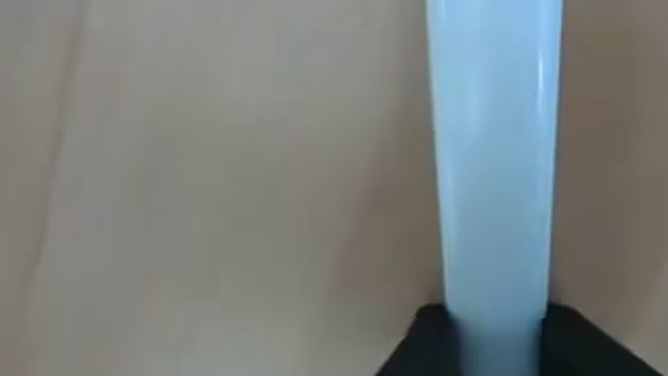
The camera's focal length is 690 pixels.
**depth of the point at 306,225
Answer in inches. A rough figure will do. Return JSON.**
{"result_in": 4}

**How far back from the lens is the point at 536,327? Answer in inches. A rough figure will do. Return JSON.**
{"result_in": 4}

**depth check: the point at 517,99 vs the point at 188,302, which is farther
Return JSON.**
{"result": "point at 188,302"}

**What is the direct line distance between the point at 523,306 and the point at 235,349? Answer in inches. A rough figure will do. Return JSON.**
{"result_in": 2}

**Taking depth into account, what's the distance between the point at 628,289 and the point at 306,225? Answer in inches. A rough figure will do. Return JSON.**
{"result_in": 2}

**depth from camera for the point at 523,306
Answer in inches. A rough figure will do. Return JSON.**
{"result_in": 4}

